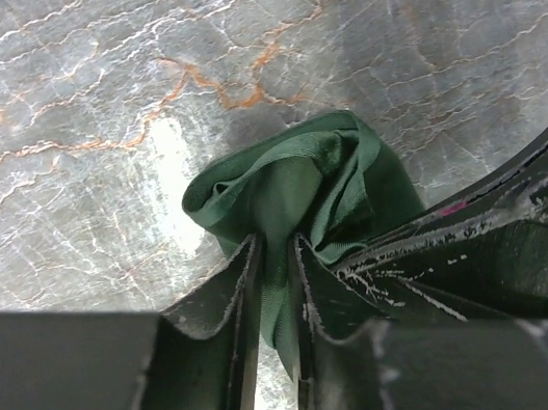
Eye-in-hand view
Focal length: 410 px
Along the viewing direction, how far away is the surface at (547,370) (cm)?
3.2 cm
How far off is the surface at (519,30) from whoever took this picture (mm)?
150 mm
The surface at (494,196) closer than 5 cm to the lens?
no
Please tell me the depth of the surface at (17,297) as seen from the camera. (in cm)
17.6 cm
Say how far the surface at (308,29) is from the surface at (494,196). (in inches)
3.6 in
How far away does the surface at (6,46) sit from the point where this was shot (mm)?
145 mm
